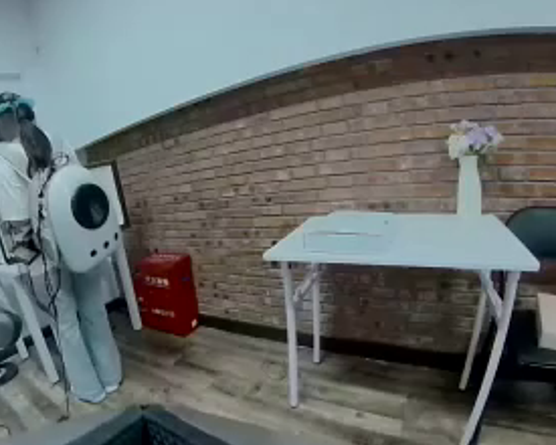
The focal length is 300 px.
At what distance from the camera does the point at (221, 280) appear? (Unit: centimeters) Its depth is about 195.7 cm.
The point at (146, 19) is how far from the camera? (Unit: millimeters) The depth is 1542 mm.
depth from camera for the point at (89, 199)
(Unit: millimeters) Close to 976 mm.
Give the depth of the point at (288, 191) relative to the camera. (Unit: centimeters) About 166.2 cm.
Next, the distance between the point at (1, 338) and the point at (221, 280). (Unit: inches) About 73.3 in, straight-line.
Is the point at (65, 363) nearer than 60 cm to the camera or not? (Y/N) N
